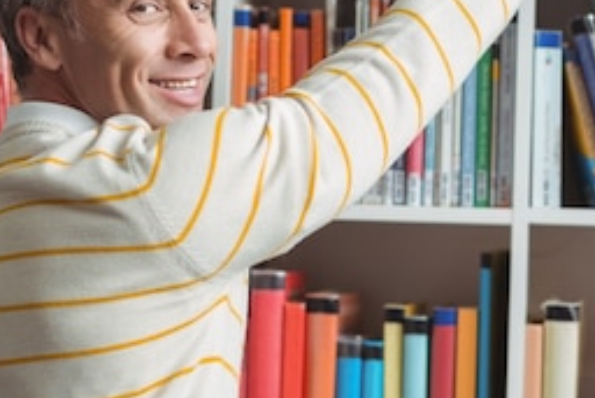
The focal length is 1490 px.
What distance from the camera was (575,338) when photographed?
217cm

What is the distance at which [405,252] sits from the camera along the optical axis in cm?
259

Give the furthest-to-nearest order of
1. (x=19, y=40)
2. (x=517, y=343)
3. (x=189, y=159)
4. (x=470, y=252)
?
1. (x=470, y=252)
2. (x=517, y=343)
3. (x=19, y=40)
4. (x=189, y=159)

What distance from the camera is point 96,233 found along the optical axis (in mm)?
1344

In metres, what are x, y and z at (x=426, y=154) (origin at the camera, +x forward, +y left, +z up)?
(2.23, -0.19, 0.07)

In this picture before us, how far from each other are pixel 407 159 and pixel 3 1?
2.65 ft

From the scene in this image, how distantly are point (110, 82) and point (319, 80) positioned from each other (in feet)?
0.81

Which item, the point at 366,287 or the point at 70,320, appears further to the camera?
the point at 366,287

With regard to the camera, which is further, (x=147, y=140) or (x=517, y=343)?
(x=517, y=343)

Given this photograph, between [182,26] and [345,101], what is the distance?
0.24 meters

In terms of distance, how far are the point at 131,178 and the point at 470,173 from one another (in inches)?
38.5

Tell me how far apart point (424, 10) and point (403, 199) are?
2.57ft

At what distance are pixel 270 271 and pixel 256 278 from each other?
1.7 inches

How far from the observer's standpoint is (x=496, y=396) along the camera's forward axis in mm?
2249

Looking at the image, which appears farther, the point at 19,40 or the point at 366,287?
the point at 366,287

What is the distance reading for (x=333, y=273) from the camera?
259cm

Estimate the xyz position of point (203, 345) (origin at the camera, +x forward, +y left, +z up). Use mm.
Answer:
(1406, 87, -136)

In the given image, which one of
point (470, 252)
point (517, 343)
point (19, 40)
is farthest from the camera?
point (470, 252)

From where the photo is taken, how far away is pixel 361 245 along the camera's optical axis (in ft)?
8.50

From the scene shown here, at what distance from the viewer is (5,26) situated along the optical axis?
1595 millimetres

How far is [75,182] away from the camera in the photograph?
1336 millimetres

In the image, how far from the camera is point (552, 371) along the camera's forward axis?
2.18 metres

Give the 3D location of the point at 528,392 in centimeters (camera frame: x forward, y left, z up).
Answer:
(219, -34, -28)
